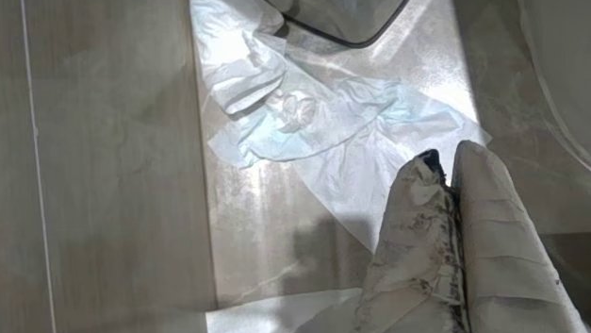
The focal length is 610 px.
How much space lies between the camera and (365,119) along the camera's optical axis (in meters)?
0.630

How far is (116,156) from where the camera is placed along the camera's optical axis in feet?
1.612

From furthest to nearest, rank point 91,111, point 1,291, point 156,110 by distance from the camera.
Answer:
point 156,110 > point 91,111 > point 1,291

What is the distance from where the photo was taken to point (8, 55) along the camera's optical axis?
37.8 centimetres

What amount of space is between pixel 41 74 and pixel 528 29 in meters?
0.465

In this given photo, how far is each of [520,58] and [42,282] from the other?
0.490 meters

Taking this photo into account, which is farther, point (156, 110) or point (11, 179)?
point (156, 110)

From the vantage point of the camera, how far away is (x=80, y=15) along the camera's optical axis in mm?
467

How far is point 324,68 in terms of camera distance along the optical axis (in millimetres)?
642

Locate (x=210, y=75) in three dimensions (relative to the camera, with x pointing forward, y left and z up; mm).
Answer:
(658, 82, 91)

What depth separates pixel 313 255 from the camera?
2.127 ft

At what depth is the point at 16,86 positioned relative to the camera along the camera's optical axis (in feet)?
1.253

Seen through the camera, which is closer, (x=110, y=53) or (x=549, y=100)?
(x=110, y=53)

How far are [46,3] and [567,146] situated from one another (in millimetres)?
483

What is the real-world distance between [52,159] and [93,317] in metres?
0.108

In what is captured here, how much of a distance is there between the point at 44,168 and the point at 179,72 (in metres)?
0.261

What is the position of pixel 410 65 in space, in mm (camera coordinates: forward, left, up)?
(644, -123, 106)

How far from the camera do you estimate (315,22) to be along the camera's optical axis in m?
0.620

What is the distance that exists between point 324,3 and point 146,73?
16.5 cm

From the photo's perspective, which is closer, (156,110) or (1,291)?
(1,291)

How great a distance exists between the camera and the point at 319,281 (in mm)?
644

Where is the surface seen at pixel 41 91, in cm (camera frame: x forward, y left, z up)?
(40.7, 15.1, 4.5)

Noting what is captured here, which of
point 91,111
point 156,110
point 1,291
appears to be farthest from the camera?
point 156,110
